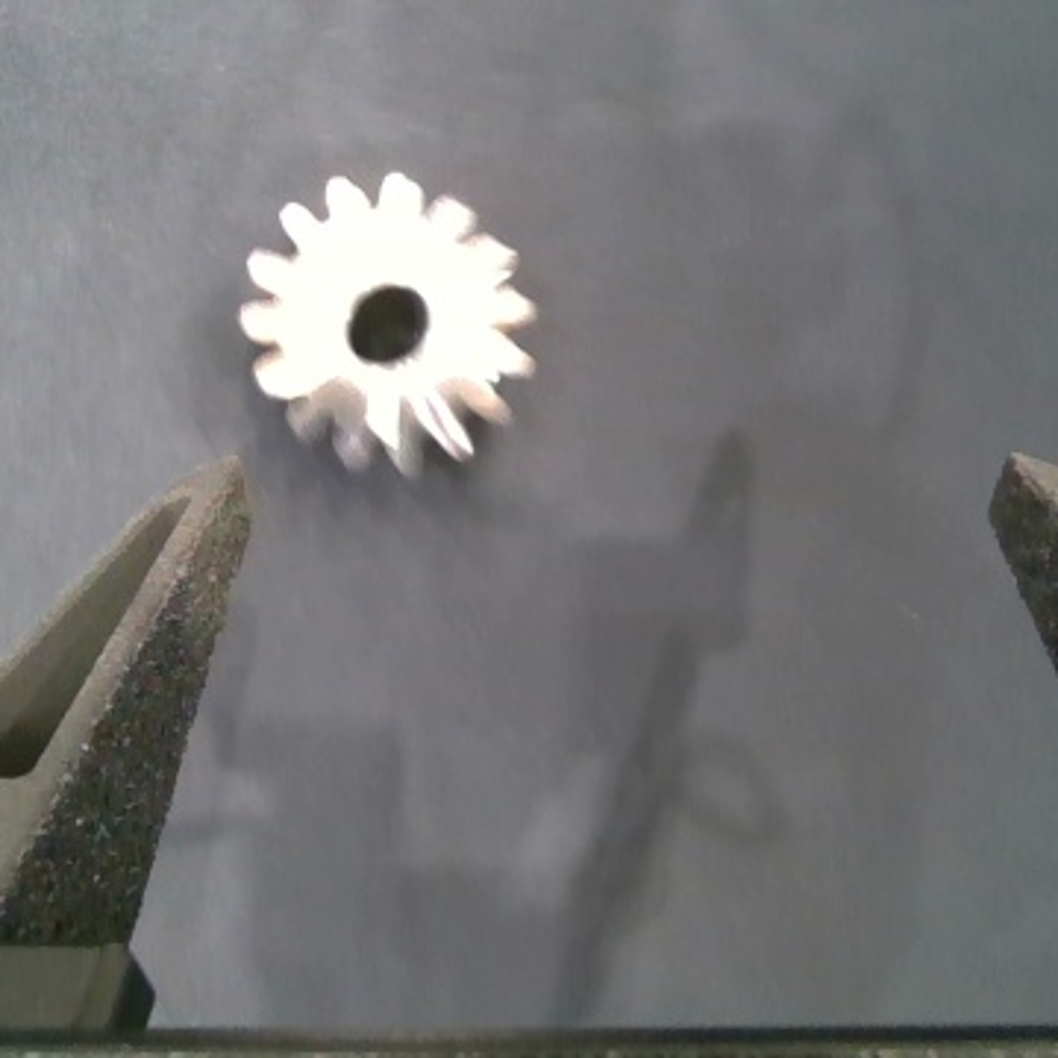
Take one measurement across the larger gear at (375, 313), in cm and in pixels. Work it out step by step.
Actual size ≈ 4.8 cm
Edges: (279, 218), (477, 415)
Size in pixels = √((477 - 279)² + (415 - 218)²) = 279 px
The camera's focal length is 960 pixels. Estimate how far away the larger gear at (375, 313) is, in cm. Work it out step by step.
Distance from the camera = focal length × actual size / size in pixels = 960 × 4.8 / 279 = 16.5 cm
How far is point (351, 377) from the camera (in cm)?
16.9
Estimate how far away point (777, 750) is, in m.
0.24
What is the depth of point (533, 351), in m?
0.20
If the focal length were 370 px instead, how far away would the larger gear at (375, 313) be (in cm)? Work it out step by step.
Distance from the camera = focal length × actual size / size in pixels = 370 × 4.8 / 279 = 6.4 cm
